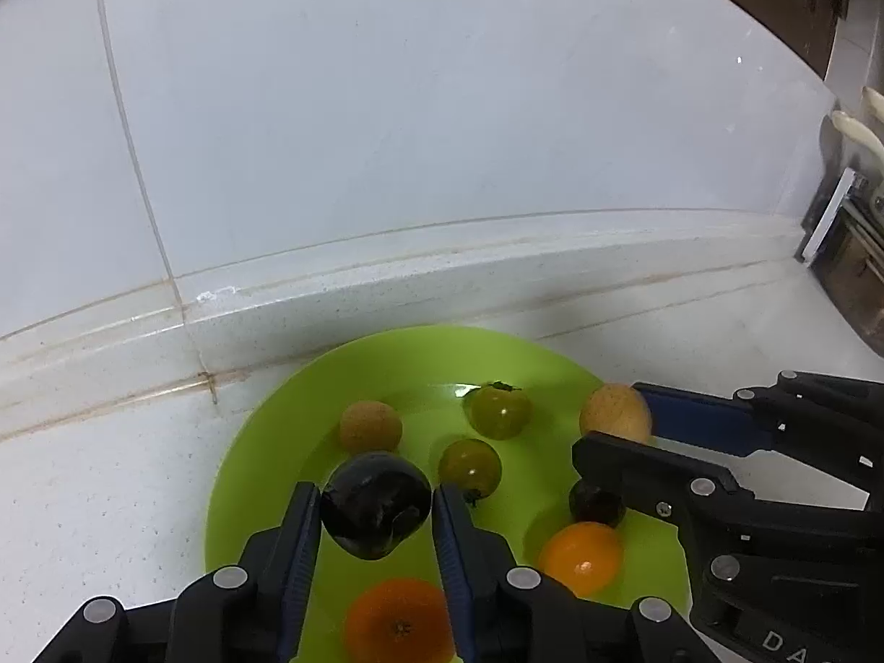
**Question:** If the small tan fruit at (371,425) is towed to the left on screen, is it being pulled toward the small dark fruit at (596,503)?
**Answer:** No.

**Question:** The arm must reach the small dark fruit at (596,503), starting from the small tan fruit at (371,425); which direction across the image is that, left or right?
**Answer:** Right.

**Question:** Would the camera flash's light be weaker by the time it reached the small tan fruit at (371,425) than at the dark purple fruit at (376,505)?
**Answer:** Yes.

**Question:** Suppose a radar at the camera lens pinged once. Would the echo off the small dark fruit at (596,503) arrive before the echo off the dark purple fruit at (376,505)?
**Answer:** No.

